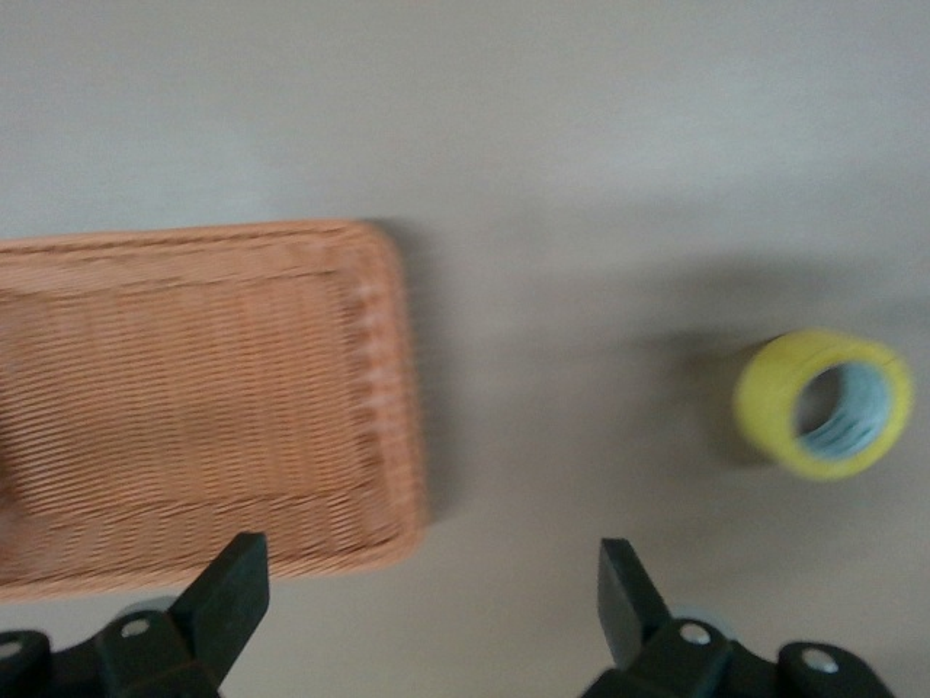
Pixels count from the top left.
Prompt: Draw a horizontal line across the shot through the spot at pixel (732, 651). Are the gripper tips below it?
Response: no

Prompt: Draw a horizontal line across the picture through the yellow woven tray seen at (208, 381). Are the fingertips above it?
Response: no

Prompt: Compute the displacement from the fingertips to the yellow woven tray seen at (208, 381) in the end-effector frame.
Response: 0.187 m to the left, 0.020 m up, 0.261 m forward

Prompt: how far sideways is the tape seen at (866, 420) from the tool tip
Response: 0.323 m to the right

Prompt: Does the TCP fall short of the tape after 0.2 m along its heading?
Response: yes

